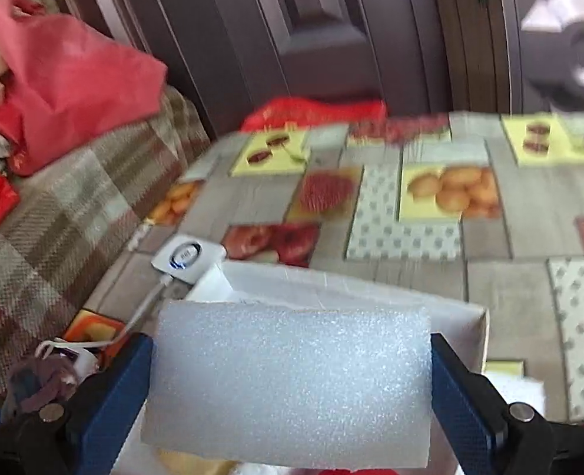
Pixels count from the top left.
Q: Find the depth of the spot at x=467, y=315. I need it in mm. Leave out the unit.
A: 239
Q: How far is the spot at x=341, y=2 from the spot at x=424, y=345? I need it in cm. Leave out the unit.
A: 75.0
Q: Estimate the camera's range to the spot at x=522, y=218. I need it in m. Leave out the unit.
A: 0.329
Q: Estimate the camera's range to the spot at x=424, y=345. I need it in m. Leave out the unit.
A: 0.102
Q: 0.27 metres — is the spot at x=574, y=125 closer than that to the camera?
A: no
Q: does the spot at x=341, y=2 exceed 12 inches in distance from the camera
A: yes
